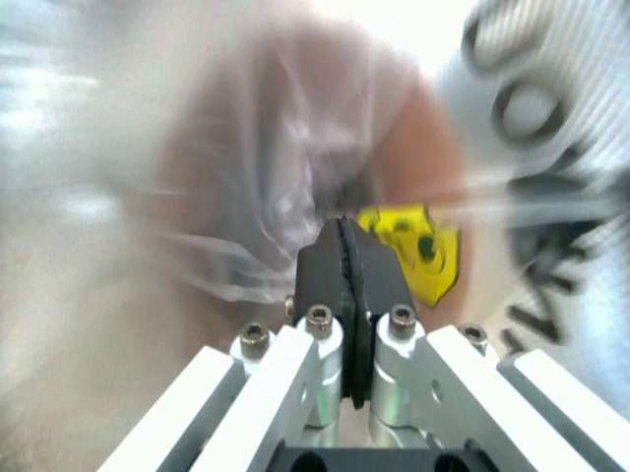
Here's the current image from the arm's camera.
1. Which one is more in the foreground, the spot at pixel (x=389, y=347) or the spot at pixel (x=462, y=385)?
The spot at pixel (x=462, y=385)
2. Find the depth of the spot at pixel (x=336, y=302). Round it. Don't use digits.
Four inches
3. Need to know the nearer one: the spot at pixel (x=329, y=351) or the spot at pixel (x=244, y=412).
The spot at pixel (x=244, y=412)
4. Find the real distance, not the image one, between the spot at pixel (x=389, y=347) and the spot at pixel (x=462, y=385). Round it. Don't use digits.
One inch
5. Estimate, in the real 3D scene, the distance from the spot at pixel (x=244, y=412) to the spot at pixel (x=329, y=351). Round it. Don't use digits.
One inch
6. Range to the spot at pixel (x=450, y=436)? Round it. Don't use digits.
Three inches
